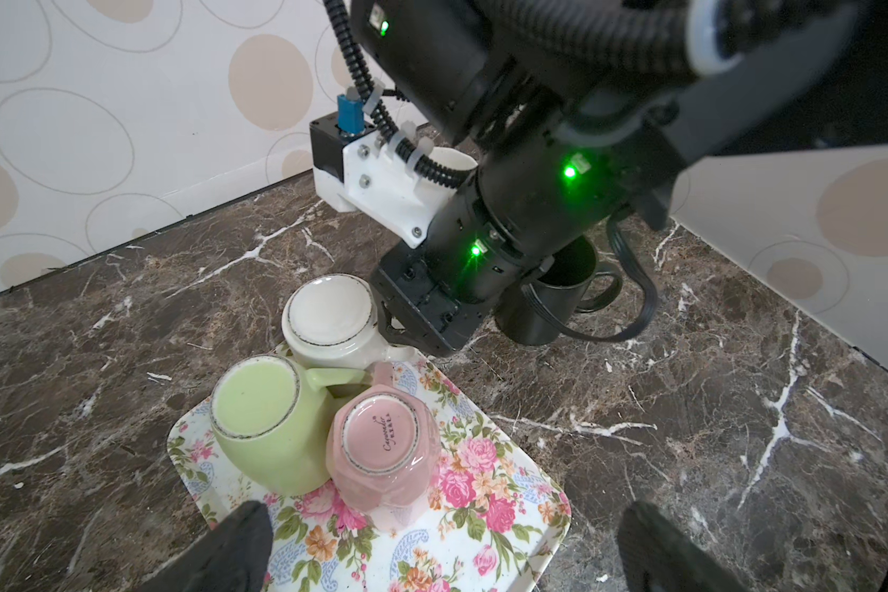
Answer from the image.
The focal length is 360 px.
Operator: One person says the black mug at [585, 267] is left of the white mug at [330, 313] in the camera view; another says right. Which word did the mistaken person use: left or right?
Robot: left
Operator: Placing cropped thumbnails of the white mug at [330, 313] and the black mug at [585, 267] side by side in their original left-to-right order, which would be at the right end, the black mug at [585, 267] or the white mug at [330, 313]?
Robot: the black mug
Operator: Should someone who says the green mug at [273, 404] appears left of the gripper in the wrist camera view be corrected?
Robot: no
